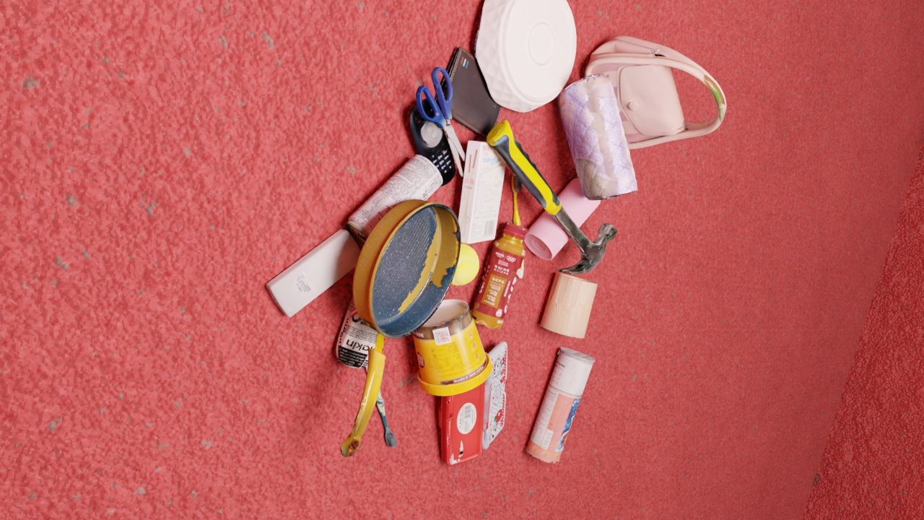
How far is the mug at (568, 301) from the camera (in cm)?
124.1
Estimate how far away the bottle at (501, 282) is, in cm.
110.1
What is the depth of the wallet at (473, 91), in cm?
99.5
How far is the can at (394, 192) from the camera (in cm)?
92.6
